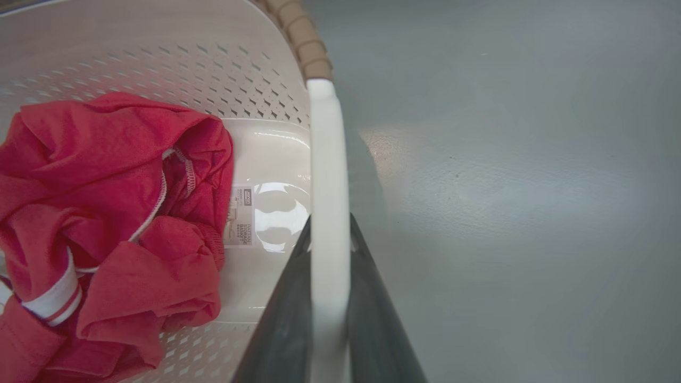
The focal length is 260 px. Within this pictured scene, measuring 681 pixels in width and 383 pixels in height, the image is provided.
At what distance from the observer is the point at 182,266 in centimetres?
18.4

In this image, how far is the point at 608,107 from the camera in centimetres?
22.2

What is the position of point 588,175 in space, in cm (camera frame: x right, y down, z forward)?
(21.2, -3.1, 21.7)

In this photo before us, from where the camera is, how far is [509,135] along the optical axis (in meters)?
0.229

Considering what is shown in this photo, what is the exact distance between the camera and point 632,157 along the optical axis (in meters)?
0.215

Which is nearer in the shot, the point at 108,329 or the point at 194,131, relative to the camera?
the point at 108,329

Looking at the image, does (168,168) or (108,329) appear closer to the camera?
(108,329)

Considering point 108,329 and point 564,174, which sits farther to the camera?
point 564,174

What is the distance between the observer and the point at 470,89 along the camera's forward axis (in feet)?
0.769

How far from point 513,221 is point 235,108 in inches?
9.87

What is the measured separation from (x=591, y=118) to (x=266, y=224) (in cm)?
30.3

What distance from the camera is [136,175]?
191 millimetres

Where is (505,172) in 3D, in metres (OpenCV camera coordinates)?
(0.144, -0.034, 0.226)

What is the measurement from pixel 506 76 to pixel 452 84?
50 millimetres

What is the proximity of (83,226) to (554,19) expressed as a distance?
1.358 ft

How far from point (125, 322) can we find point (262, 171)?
144mm

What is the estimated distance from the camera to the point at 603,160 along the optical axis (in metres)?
0.217

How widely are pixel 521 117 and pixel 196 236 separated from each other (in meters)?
0.292

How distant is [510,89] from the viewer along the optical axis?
0.762 ft

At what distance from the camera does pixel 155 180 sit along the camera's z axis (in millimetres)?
198

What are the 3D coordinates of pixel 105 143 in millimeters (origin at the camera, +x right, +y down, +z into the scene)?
(-162, -47, 175)
